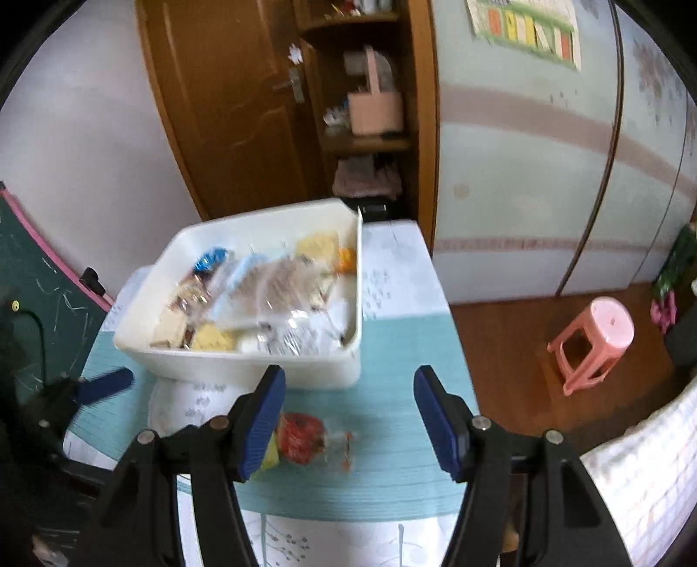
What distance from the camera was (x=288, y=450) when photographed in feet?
0.671

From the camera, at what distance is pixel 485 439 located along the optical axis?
0.066 metres

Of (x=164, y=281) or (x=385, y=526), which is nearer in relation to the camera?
(x=385, y=526)

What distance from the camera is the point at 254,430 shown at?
7.7 centimetres

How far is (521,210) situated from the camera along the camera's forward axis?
0.754 m

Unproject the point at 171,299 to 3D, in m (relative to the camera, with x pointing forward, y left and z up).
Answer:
(0.349, 0.276, 0.001)

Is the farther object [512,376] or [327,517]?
[512,376]

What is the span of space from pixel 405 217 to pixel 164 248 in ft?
4.018

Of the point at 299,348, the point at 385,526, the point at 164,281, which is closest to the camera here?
the point at 385,526

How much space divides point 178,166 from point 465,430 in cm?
174.0

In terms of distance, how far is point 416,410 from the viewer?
0.792 ft

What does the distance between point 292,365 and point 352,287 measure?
0.167m

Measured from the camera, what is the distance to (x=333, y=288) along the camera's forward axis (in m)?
0.360

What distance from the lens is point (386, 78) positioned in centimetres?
60.4

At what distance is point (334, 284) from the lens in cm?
36.7

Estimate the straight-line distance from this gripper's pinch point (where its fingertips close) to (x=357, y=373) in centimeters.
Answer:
12.7

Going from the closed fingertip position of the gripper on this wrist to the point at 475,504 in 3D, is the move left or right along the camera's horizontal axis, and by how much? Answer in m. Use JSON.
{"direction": "right", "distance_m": 0.029}

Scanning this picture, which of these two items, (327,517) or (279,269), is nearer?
(327,517)

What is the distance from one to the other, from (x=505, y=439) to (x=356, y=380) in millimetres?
206

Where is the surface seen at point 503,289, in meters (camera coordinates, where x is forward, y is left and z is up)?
(1.054, -0.693, 0.048)

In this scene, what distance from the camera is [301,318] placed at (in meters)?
0.253

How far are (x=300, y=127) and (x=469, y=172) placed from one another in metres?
0.888

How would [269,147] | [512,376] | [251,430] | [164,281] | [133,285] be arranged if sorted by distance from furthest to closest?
[269,147]
[512,376]
[133,285]
[164,281]
[251,430]

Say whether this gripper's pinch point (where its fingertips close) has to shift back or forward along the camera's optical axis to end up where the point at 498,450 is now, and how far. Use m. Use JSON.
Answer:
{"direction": "back", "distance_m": 0.070}

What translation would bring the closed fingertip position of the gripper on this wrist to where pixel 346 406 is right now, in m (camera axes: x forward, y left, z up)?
(0.125, 0.004, -0.071)

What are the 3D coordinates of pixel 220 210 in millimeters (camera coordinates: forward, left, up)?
(1467, 811, 562)

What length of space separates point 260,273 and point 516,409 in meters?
0.984
